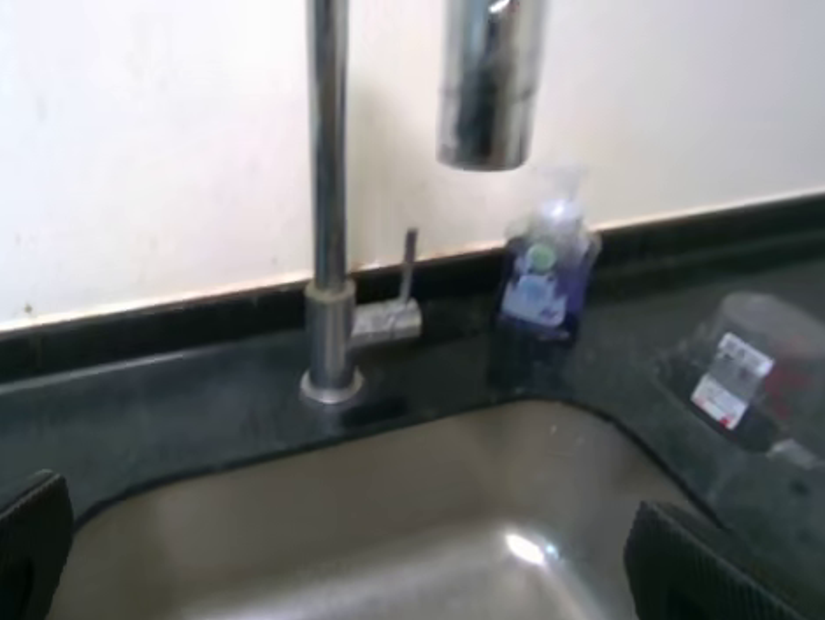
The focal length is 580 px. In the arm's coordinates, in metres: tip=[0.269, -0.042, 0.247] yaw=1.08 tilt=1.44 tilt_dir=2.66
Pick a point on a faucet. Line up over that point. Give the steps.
Faucet: pixel (332, 206)
Going straight down, the gripper lands: below the image
Gap right in the image ≈ -0.021 m
Gap up in the image ≈ 0.292 m
Image right, in the arm's axes = (cos(yaw), sin(yaw)) = (cos(1.08), sin(1.08)) = (0.471, 0.882)
Image up, in the arm's axes = (-sin(yaw), cos(yaw)) = (-0.882, 0.471)
Move = gap right × image right + gap up × image up = -0.021 × (0.471, 0.882) + 0.292 × (-0.882, 0.471) = (-0.267, 0.119) m
Target = tip + move = (0.269, -0.042) + (-0.267, 0.119) = (0.002, 0.077) m
Length of the move = √((-0.267)² + 0.119²) = 0.292 m
Lined up before moving (within 0.02 m)? 0.292 ≥ 0.02, so no
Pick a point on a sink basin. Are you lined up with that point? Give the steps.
Sink basin: pixel (369, 524)
Going straight down, the gripper lands: below the image
Gap right in the image ≈ -0.007 m
Gap up in the image ≈ 0.236 m
Image right, in the arm's axes = (cos(yaw), sin(yaw)) = (cos(1.08), sin(1.08)) = (0.471, 0.882)
Image up, in the arm's axes = (-sin(yaw), cos(yaw)) = (-0.882, 0.471)
Move = gap right × image right + gap up × image up = -0.007 × (0.471, 0.882) + 0.236 × (-0.882, 0.471) = (-0.211, 0.105) m
Target = tip + move = (0.269, -0.042) + (-0.211, 0.105) = (0.058, 0.063) m
Length of the move = √((-0.211)² + 0.105²) = 0.236 m
Lined up (within 0.02 m)? 0.236 ≥ 0.02, so no
